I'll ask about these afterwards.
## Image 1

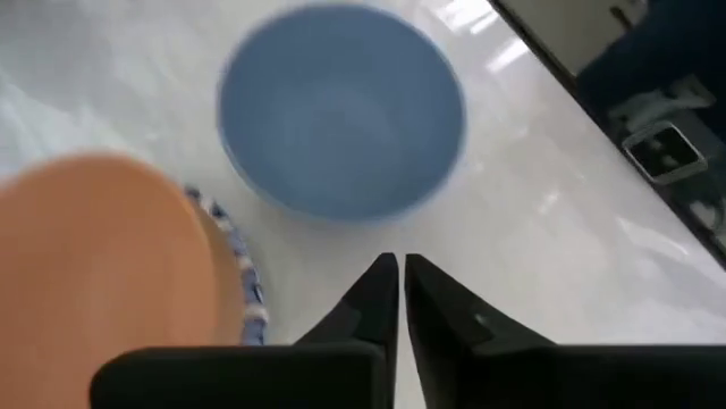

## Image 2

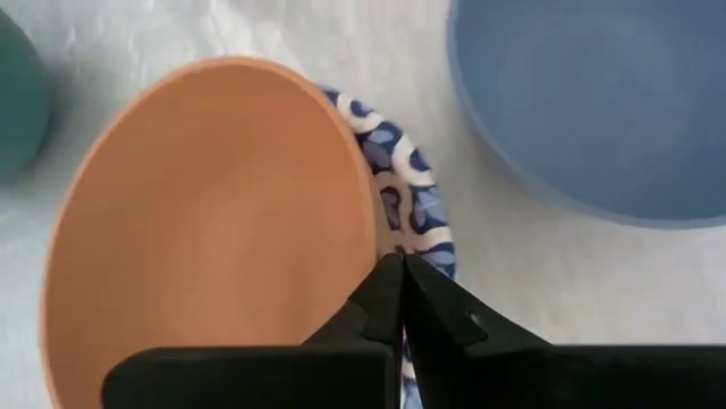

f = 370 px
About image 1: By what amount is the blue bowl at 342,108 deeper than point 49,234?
11.2 centimeters
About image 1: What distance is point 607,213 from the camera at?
30.7 centimeters
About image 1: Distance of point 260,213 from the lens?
26.5 centimeters
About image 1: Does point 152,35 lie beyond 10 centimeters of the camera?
yep
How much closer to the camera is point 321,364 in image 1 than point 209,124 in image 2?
12.3 centimeters
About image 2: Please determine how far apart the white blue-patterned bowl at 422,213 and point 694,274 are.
14.3 centimeters
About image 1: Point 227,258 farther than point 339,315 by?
10.5 centimeters
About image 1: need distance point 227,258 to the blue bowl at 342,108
15.6 centimeters
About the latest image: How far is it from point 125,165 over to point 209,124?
4.1 centimeters
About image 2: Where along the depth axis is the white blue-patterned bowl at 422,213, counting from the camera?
15.7 centimeters
